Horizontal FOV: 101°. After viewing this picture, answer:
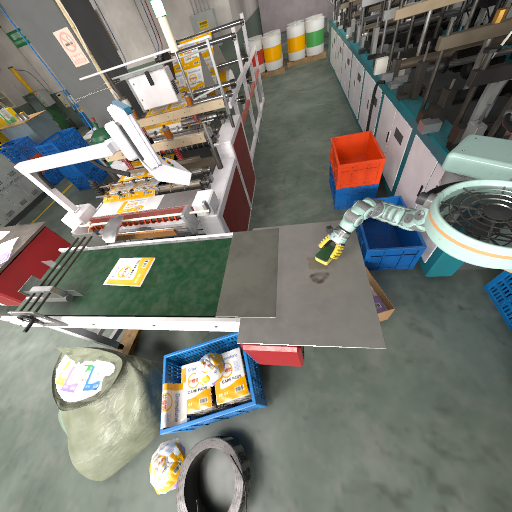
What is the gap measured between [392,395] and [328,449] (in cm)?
50.6

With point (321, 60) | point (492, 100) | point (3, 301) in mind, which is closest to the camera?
point (492, 100)

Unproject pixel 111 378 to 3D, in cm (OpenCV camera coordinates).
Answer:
(-95.8, 81.2, 138.5)

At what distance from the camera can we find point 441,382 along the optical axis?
128.3cm

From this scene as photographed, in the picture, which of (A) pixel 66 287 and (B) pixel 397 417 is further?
(A) pixel 66 287

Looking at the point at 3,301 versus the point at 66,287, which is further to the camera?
the point at 3,301

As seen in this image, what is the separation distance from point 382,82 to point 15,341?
4.73 m

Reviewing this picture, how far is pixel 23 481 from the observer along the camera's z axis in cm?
146.5

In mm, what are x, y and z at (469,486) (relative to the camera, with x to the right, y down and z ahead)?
(1054, 1138, 1031)

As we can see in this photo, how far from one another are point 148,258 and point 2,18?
32.469 feet

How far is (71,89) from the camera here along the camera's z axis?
97.83 inches

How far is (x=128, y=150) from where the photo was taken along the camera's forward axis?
1340 mm

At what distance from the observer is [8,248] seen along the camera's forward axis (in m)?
2.04

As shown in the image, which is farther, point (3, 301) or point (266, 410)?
point (3, 301)

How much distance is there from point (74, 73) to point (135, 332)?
295.0cm

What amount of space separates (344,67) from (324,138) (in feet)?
5.66

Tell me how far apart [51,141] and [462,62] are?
5808mm

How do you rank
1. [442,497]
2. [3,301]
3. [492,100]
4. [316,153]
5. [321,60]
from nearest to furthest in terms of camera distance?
[442,497] < [492,100] < [3,301] < [316,153] < [321,60]

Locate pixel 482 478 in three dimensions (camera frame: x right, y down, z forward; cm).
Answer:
(112.4, 110.4, 103.7)

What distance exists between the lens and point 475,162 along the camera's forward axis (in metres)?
0.60

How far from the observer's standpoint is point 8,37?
233.31 inches

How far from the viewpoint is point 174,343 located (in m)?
1.83

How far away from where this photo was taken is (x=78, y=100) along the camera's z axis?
101.28 inches
